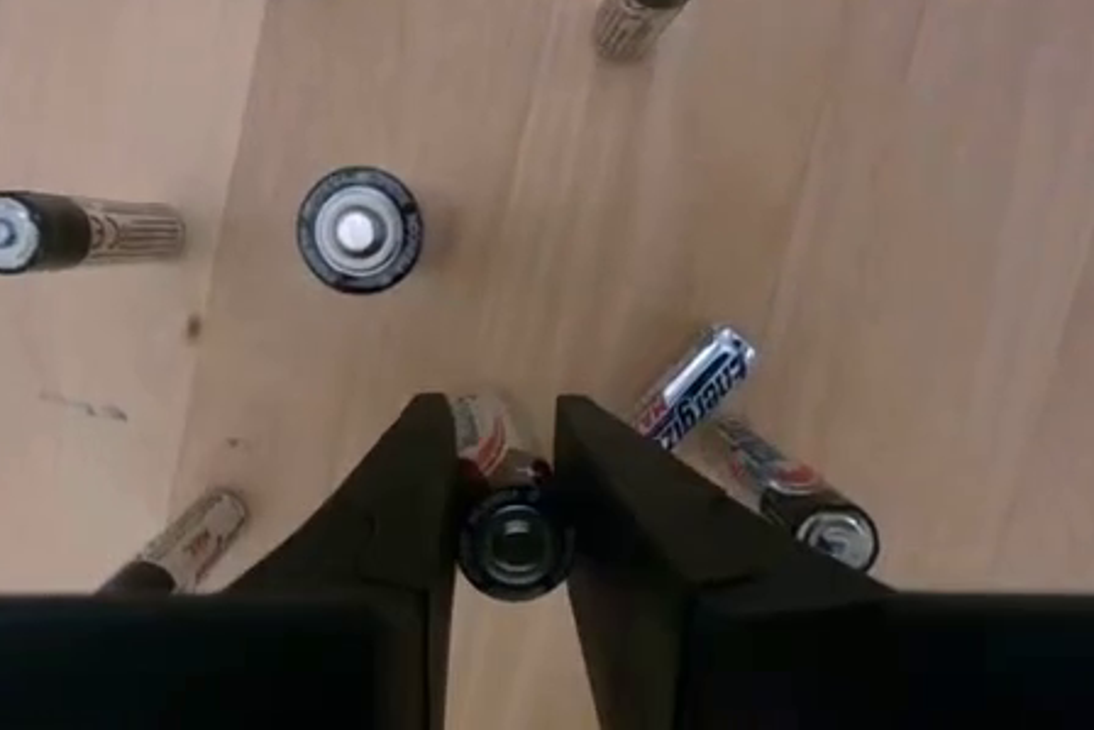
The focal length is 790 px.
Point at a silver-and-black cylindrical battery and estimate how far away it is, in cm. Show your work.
Position in the image: (360, 218)
Edges: (315, 185), (404, 275)
Span in pixels = √((404 − 315)² + (275 − 185)²) = 127 px
True span ≈ 1.4 cm
Depth = focal length × true span / span in pixels = 790 × 1.4 / 127 = 8.7 cm
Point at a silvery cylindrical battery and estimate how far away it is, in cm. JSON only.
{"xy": [177, 557], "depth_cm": 11.3}
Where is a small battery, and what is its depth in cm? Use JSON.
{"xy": [697, 384], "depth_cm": 12.5}
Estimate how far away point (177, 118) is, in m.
0.136
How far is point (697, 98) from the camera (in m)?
0.129
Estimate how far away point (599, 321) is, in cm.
13.3
